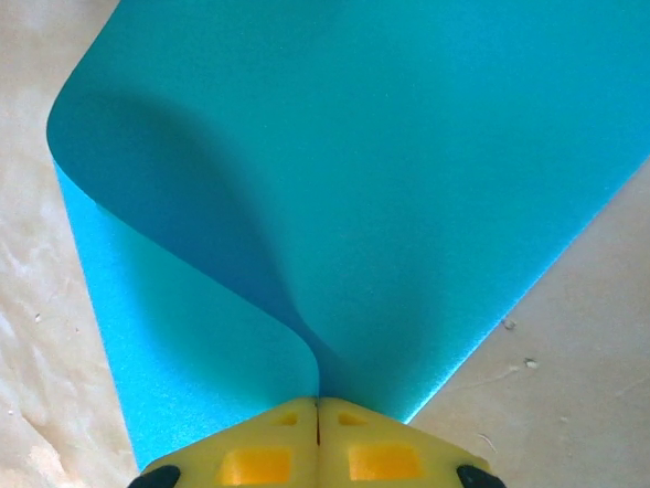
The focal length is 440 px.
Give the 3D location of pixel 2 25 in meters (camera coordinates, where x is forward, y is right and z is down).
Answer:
(0.113, -0.085, -0.057)

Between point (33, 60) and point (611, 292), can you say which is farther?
point (33, 60)

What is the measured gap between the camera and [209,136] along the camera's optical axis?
0.301 feet

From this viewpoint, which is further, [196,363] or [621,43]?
[196,363]

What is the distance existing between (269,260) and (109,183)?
0.047 m

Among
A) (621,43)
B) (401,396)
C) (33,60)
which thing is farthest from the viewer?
(33,60)

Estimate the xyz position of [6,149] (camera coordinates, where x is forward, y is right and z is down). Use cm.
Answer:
(12.0, -9.0, -2.7)

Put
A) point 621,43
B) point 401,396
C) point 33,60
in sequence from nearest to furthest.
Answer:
point 621,43 → point 401,396 → point 33,60

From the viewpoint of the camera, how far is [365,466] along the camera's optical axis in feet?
0.234

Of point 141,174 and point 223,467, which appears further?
point 141,174

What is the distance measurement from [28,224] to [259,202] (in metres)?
0.079

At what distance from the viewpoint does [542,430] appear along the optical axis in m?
0.076

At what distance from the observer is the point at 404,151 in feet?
0.254

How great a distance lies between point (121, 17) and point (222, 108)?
3.4 cm

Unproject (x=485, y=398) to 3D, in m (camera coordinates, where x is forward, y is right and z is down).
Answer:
(0.079, 0.029, 0.028)

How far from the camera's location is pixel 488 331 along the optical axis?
77mm

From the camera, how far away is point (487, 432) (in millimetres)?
80

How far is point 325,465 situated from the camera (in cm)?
6.3

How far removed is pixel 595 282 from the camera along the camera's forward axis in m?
0.070

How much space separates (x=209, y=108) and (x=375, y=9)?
38 millimetres

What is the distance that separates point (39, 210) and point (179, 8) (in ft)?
0.228

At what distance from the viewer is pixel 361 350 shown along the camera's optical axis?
85 mm
